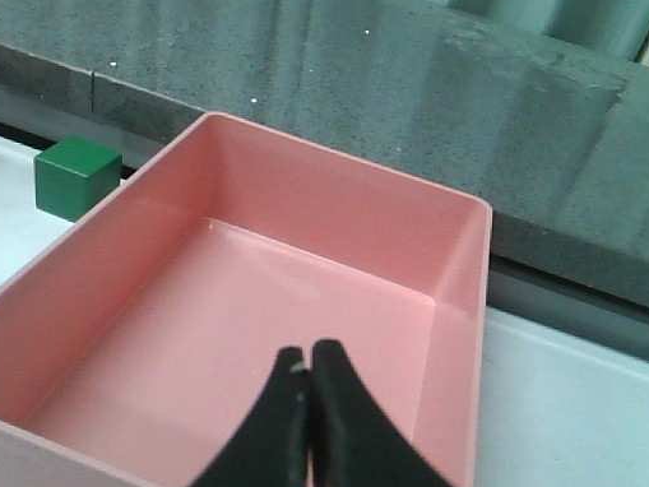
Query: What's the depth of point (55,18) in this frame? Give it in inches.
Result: Roughly 23.5 in.
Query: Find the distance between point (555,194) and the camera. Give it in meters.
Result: Roughly 0.533 m.
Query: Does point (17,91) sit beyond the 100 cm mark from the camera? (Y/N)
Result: N.
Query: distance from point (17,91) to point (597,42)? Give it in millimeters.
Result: Roughly 815 mm.
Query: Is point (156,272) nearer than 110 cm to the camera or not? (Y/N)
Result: Y.
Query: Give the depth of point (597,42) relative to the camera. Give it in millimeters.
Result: Roughly 952 mm.
